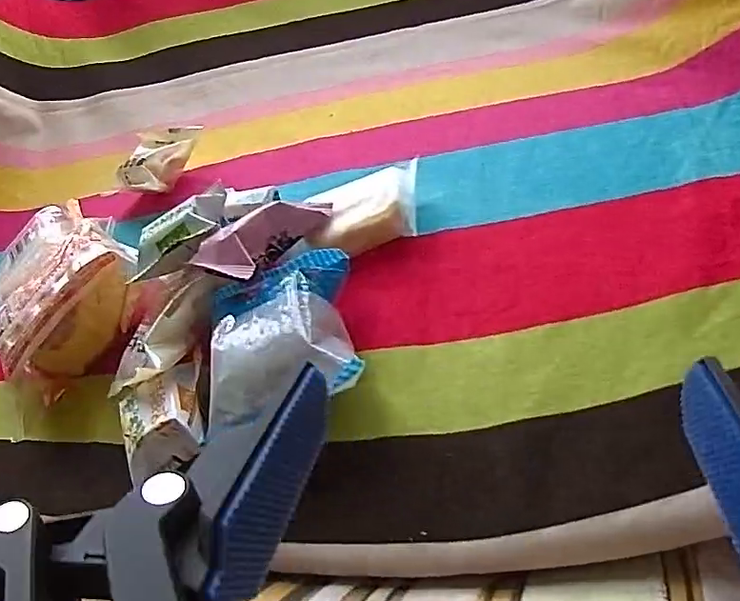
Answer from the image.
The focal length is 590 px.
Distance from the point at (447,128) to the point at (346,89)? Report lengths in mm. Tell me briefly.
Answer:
Around 107 millimetres.
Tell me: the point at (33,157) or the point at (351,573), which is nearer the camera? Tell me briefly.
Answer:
the point at (351,573)
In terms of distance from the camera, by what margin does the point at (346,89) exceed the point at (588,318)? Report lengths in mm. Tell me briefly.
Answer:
About 183 millimetres further away.
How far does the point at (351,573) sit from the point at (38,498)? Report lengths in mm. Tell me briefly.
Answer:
Roughly 187 millimetres.
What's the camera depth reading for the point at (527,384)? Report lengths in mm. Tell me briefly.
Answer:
About 230 millimetres from the camera.
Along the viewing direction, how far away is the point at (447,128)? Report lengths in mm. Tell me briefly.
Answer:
354 millimetres.
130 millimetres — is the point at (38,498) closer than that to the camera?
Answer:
no
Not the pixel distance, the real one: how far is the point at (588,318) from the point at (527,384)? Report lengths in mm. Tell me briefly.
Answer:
About 40 millimetres.
